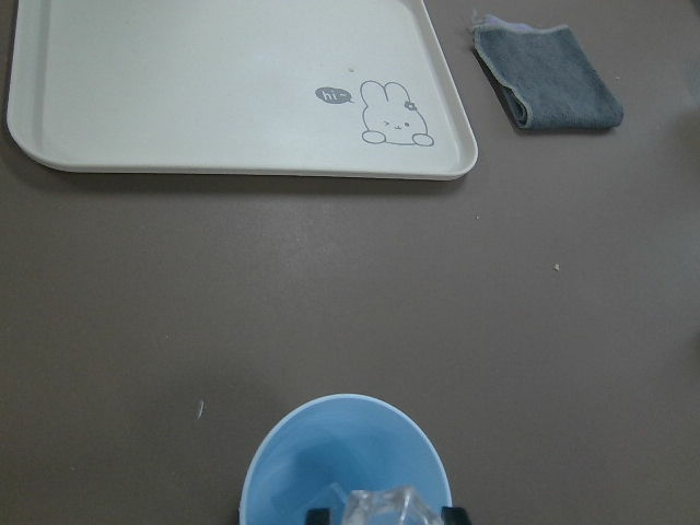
Find the depth of the spot at (595, 133). About 47 centimetres.
What's the z-distance of the spot at (360, 384) from the camera? About 28 centimetres.
In three-dimensional space, how far apart are the spot at (249, 322) and the spot at (338, 115)? That's roughly 17 centimetres.
Would you say the spot at (639, 461) is behind the spot at (652, 86), depth-wise, from the camera's view? no
Of the spot at (680, 185) and the spot at (249, 322), which one is farther from the camera? I'd go with the spot at (680, 185).
The spot at (595, 133) from the spot at (639, 461), distance? Roughly 29 centimetres.
